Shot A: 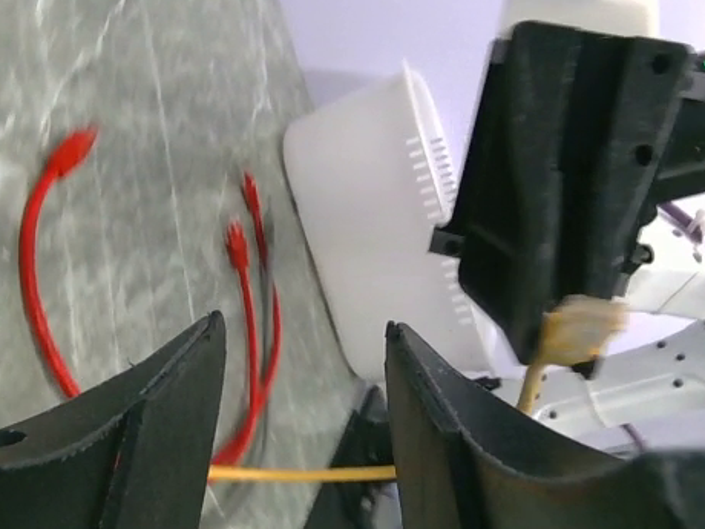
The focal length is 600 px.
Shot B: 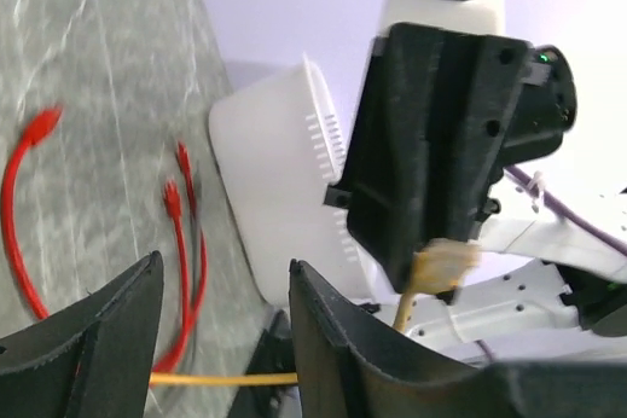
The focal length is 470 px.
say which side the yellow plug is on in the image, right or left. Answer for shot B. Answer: right
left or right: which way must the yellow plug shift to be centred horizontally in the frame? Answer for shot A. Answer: left
